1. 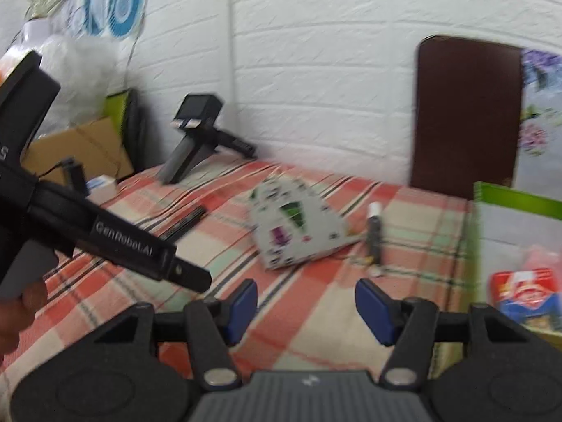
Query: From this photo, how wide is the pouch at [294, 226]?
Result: roughly 8.9 cm
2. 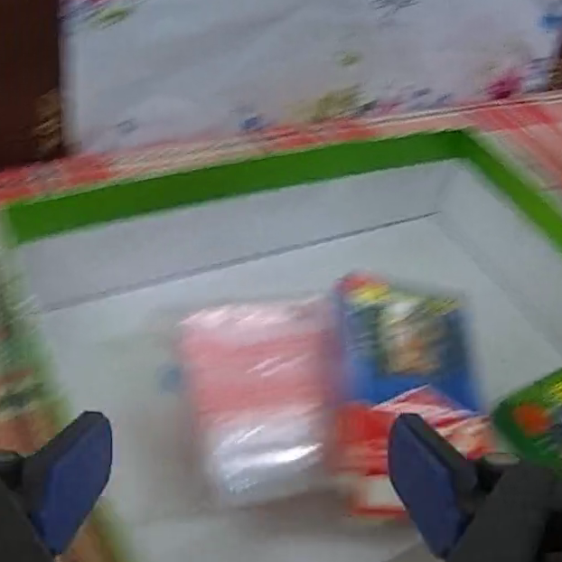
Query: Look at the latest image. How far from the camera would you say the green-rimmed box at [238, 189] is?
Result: roughly 32.3 cm
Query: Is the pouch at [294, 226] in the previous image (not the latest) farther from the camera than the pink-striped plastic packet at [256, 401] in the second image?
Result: yes
